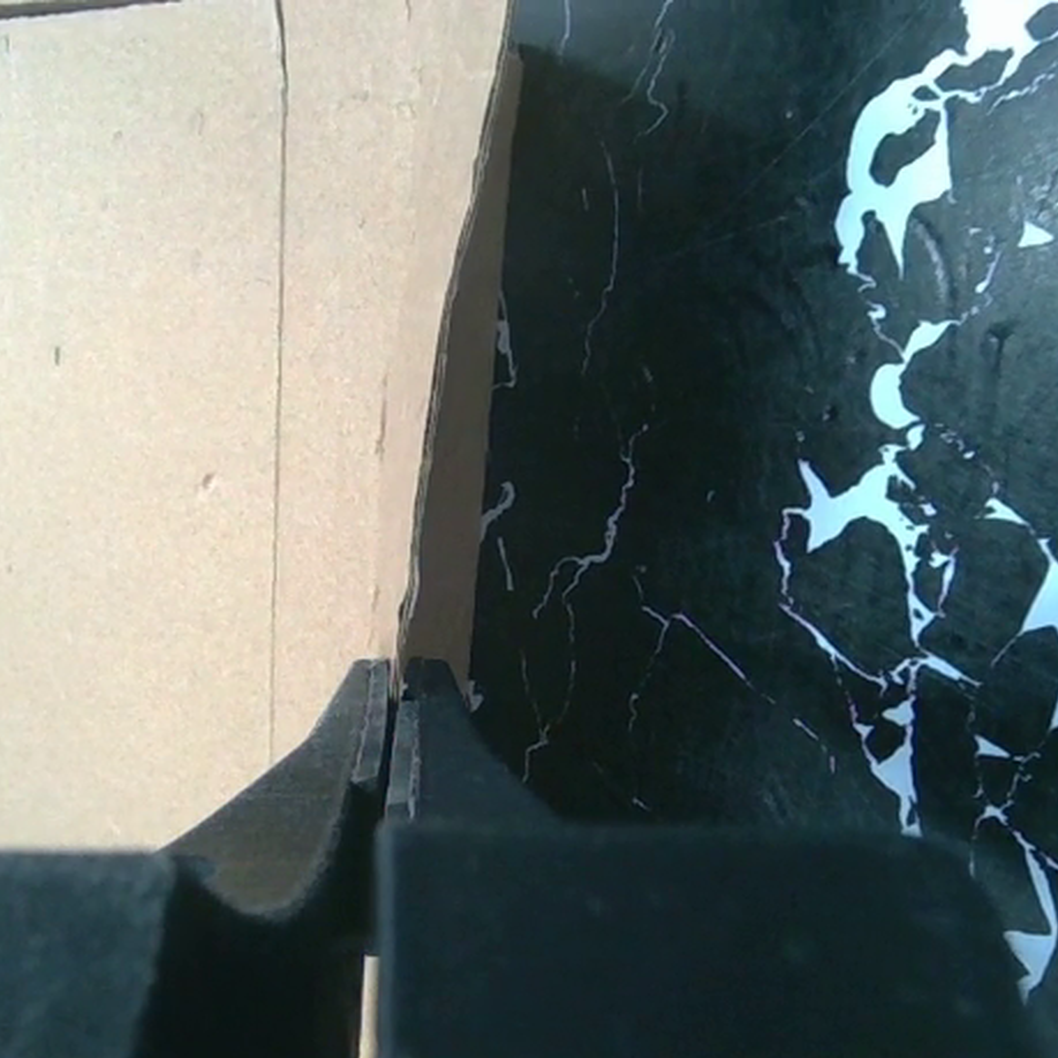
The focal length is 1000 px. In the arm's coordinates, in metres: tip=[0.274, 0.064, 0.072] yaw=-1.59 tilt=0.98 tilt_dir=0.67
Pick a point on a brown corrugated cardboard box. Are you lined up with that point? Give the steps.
Brown corrugated cardboard box: pixel (123, 213)
Spot straight below the gripper: (631, 611)
Gap right in the image ≈ -0.085 m
Gap up in the image ≈ 0.077 m
Image right, in the arm's axes = (cos(yaw), sin(yaw)) = (cos(-1.59), sin(-1.59)) = (-0.019, -1.000)
Image up, in the arm's axes = (-sin(yaw), cos(yaw)) = (1.000, -0.019)
Move = gap right × image right + gap up × image up = -0.085 × (-0.019, -1.000) + 0.077 × (1.000, -0.019) = (0.079, 0.084) m
Goal = tip + move = (0.274, 0.064) + (0.079, 0.084) = (0.353, 0.148) m
Length of the move = √(0.079² + 0.084²) = 0.115 m
Lined up (within 0.02 m)? 0.115 ≥ 0.02, so no
